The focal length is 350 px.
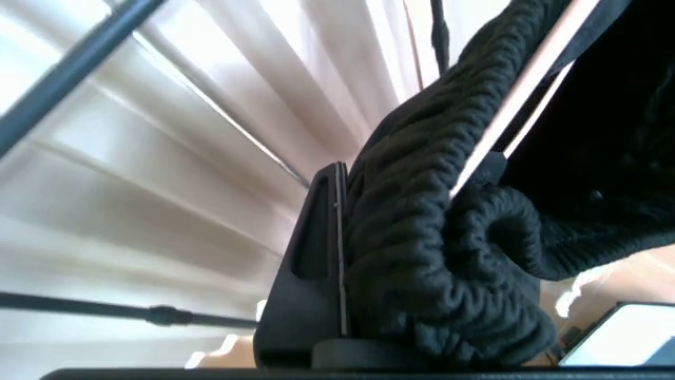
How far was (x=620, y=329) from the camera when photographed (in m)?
0.84

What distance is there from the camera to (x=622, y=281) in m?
1.08

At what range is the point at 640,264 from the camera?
1079 mm

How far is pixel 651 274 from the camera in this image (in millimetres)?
1060

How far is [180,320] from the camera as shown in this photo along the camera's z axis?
638 mm
